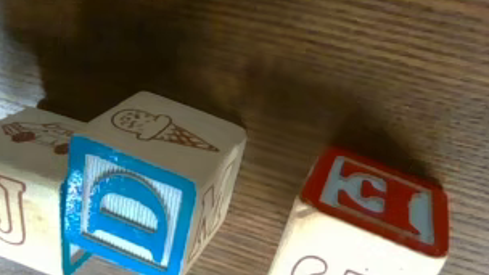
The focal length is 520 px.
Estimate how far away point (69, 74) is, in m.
0.14
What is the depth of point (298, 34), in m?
0.12
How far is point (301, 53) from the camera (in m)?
0.12
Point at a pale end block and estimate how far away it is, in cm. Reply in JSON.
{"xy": [8, 161], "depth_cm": 11.9}
